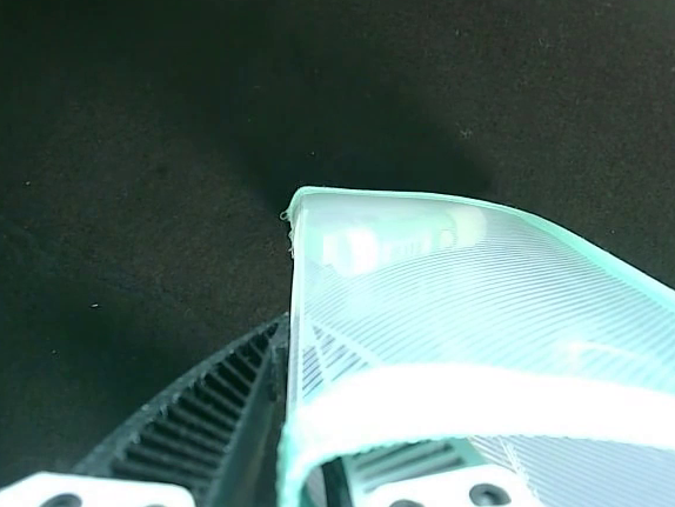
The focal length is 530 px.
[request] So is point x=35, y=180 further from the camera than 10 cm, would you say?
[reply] Yes.
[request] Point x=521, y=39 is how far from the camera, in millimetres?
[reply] 198 mm.
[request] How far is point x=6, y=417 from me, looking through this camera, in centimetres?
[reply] 21.4 cm.
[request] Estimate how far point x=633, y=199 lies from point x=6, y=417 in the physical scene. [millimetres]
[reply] 267 mm.
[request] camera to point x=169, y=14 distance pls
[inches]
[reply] 7.2 in.
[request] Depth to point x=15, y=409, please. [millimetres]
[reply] 214 mm.
